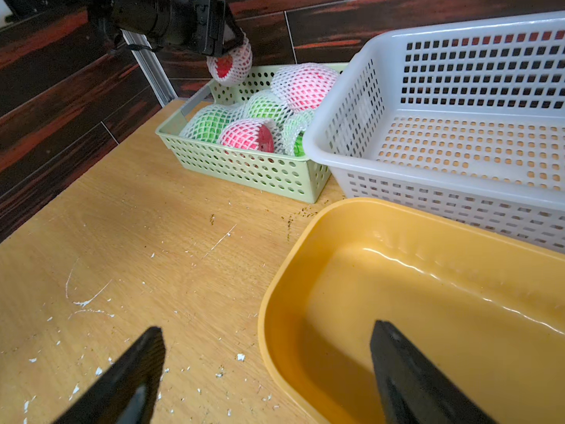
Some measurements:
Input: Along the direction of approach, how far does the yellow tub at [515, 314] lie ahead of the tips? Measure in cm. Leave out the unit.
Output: 8.1
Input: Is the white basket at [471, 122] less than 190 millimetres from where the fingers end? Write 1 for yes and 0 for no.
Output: 0
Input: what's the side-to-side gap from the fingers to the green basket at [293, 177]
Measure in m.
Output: 0.035 right
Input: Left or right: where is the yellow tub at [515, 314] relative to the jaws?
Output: right
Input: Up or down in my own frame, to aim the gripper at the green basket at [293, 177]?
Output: down
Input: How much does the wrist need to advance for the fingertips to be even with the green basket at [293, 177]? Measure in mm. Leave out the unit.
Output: 230
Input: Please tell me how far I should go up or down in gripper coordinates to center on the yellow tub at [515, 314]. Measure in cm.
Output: 8.7 down
